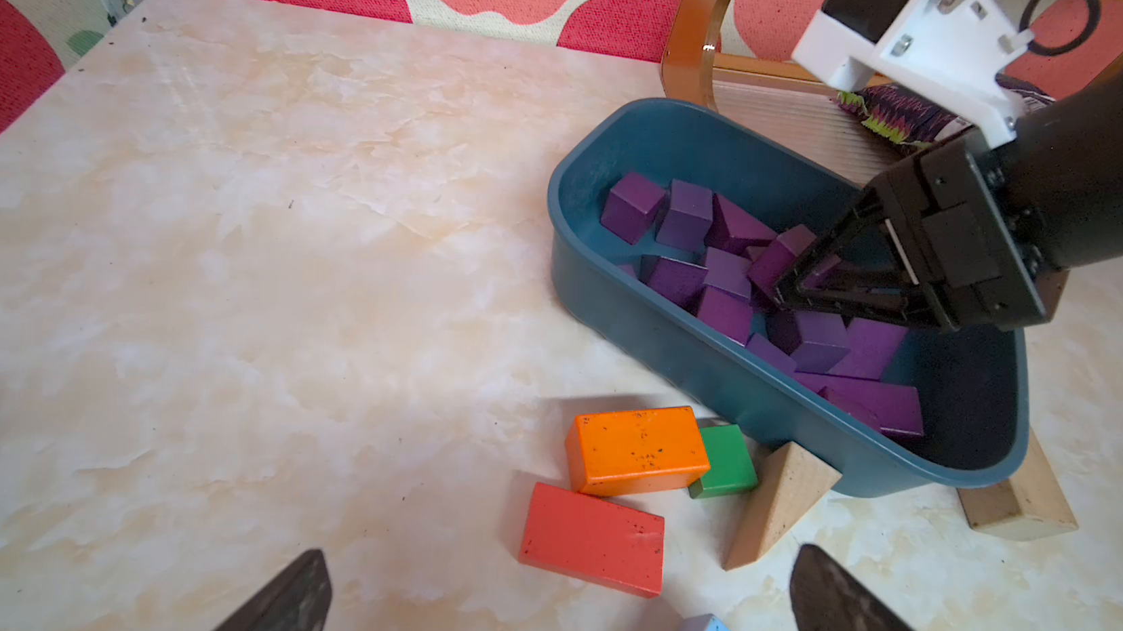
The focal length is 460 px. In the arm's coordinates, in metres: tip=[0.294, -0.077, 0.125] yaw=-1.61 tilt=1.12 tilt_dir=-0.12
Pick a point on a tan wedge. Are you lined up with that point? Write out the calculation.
Tan wedge: pixel (774, 503)
Spot straight below the gripper: (510, 619)
Offset right in the picture ≈ 0.113 m
Offset up in the picture ≈ 0.038 m
Picture right, in the arm's axes = (cos(yaw), sin(yaw)) = (cos(-1.61), sin(-1.61)) = (-0.039, -0.999)
Picture up, in the arm's axes = (-sin(yaw), cos(yaw)) = (0.999, -0.039)
Move = offset right × picture right + offset up × picture up = 0.113 × (-0.039, -0.999) + 0.038 × (0.999, -0.039) = (0.034, -0.114) m
Target = tip + move = (0.294, -0.077) + (0.034, -0.114) = (0.328, -0.191) m
Length of the move = √(0.034² + (-0.114)²) = 0.119 m
Lined up (within 0.02 m)? 0.119 ≥ 0.02, so no
